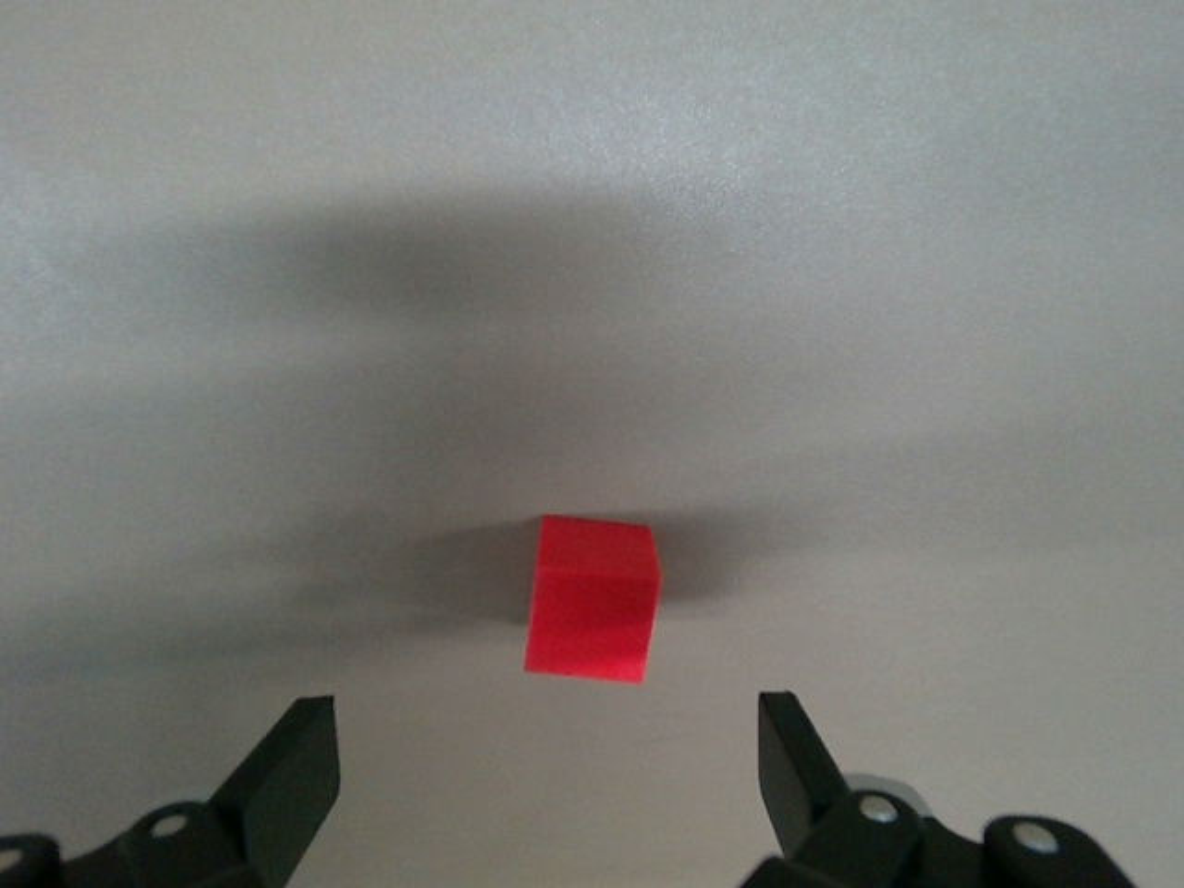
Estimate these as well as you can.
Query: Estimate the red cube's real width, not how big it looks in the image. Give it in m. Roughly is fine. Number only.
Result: 0.04
